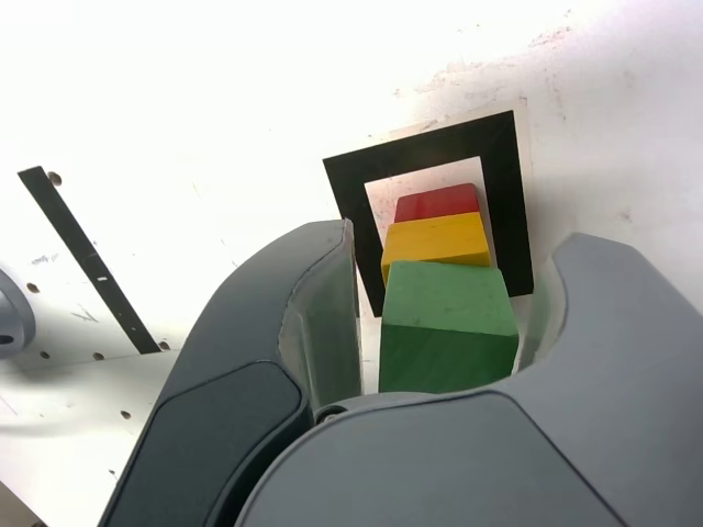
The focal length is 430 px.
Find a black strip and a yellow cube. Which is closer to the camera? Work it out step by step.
Black strip: pixel (35, 180), depth ≈ 26.4 cm
Yellow cube: pixel (445, 238), depth ≈ 17.1 cm
Compare the depths: 17.1 < 26.4
Closer to the camera: yellow cube
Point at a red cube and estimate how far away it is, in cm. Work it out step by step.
Pixel: (453, 200)
Endpoints: (397, 207), (475, 197)
Size in pixels = sqrt((475 - 397)^2 + (207 - 197)^2) = 79 px
Actual size ≈ 3.9 cm
Depth = focal length * actual size / size in pixels = 430 * 3.9 / 79 = 21.2 cm
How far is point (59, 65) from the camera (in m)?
0.225
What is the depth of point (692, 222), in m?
0.213
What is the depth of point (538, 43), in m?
0.186
